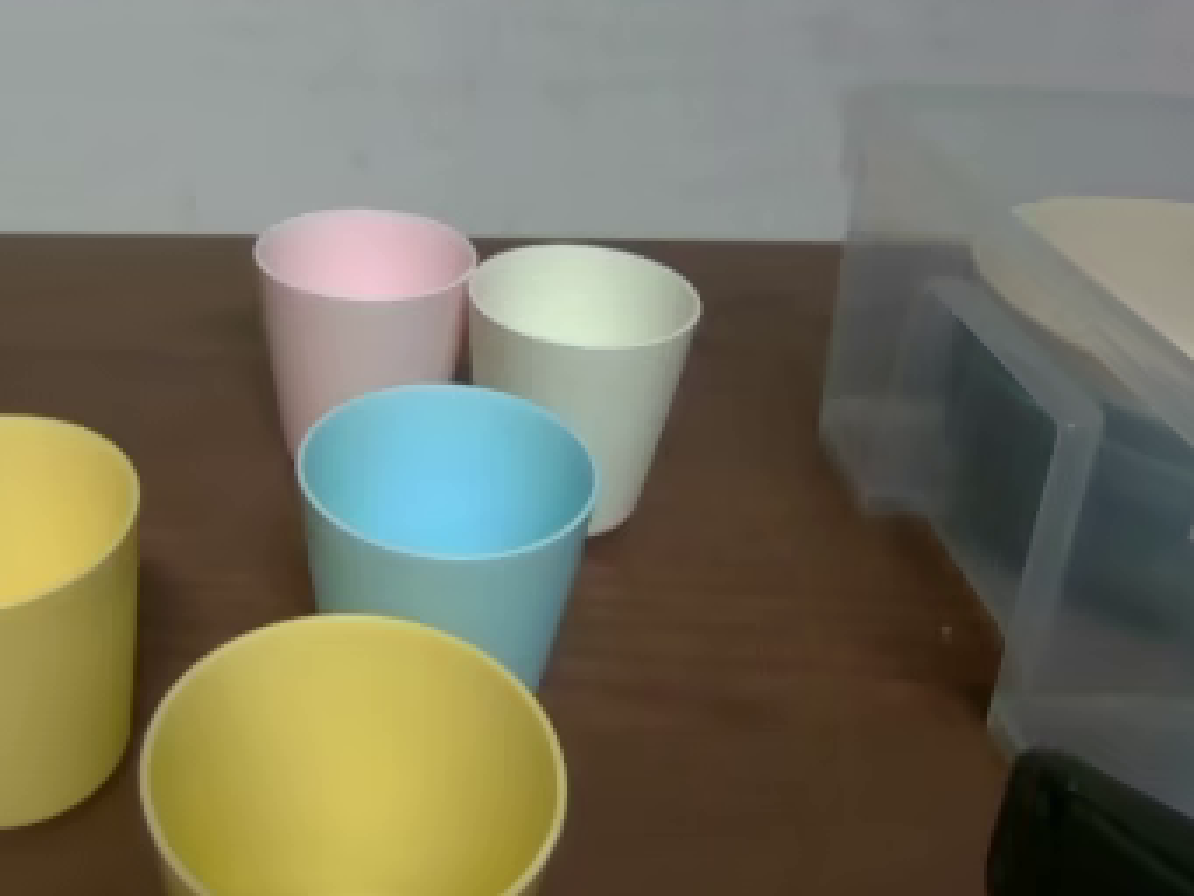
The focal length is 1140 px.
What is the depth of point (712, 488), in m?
0.430
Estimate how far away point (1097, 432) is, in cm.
27.1
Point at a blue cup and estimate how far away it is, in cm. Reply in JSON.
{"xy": [446, 477], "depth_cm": 32.2}
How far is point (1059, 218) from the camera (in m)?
0.420
